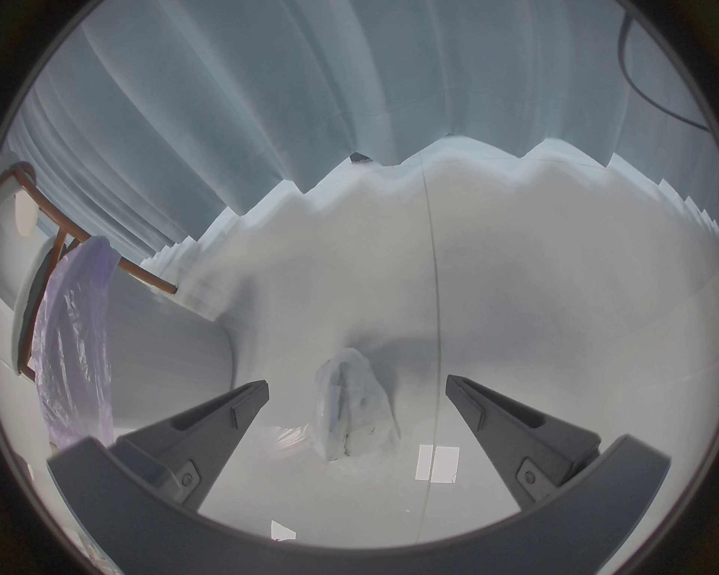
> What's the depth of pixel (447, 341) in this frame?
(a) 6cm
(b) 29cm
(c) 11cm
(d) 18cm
d
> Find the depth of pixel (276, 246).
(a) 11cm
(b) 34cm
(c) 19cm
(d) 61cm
b
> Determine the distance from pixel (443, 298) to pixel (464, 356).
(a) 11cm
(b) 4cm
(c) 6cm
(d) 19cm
c
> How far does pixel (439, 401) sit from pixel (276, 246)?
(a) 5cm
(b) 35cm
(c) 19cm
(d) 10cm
b
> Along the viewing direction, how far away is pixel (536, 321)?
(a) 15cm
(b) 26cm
a
